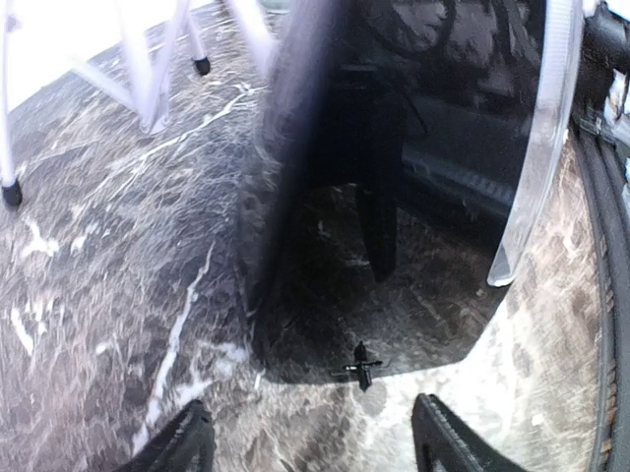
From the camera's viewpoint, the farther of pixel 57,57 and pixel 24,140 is pixel 57,57.
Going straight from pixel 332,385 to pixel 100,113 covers 348 millimeters.
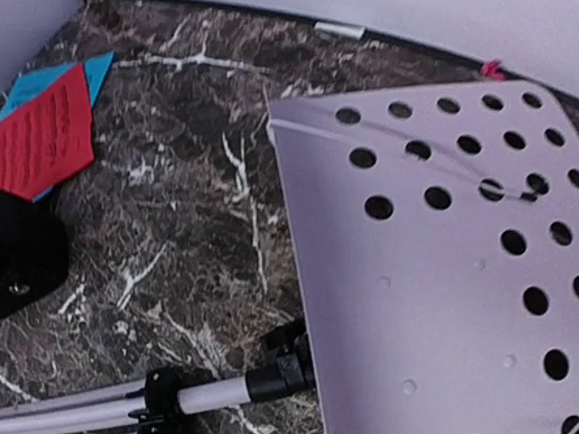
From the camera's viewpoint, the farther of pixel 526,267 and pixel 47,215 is pixel 47,215.
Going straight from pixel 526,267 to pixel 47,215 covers 429 millimeters.
